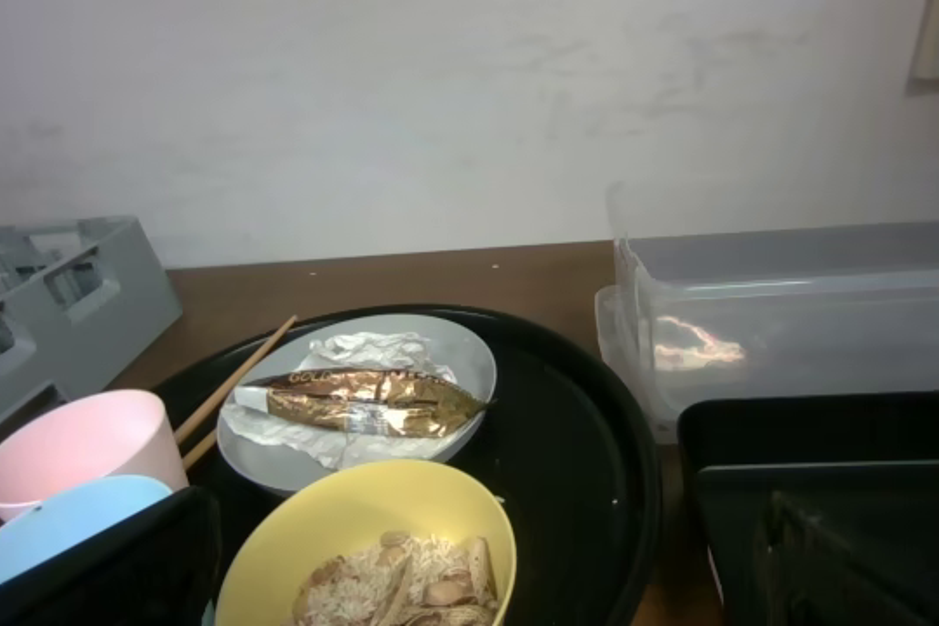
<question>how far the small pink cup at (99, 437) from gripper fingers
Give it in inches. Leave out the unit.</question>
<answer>10.7</answer>
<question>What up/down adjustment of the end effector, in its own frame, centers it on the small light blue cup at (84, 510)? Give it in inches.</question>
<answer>down by 3.8</answer>
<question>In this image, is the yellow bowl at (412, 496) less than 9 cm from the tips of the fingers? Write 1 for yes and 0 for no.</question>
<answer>0</answer>
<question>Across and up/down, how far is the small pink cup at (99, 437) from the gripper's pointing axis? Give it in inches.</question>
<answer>left by 7.7 and down by 4.1</answer>
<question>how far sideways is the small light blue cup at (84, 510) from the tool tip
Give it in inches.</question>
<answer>left by 6.4</answer>
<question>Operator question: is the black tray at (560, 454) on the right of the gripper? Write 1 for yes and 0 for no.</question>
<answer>1</answer>
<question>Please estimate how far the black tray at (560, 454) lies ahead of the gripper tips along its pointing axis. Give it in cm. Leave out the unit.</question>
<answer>19.8</answer>
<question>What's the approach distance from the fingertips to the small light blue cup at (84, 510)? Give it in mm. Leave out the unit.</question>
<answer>99</answer>
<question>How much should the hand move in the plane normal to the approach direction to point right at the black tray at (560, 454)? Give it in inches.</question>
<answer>right by 1.7 and down by 5.7</answer>
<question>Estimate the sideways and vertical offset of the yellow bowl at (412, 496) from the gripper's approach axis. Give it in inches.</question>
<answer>left by 1.4 and down by 5.0</answer>
